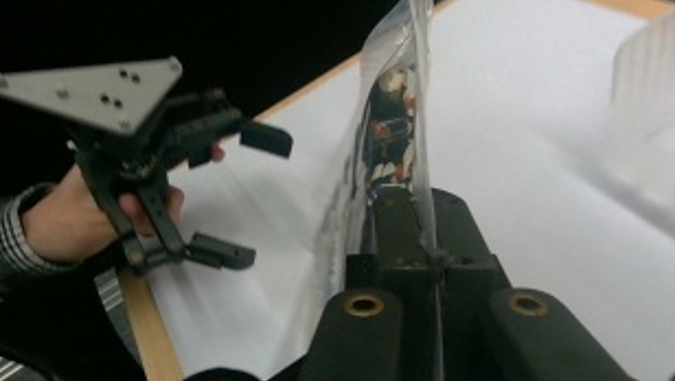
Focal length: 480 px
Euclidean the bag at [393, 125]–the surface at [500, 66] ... 13.5 inches
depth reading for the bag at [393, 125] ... 5.8 inches
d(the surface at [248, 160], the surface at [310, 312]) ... 7.3 inches
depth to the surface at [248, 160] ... 18.5 inches
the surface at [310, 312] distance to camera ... 13.4 inches
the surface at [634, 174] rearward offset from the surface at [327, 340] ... 9.8 inches
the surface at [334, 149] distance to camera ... 17.5 inches
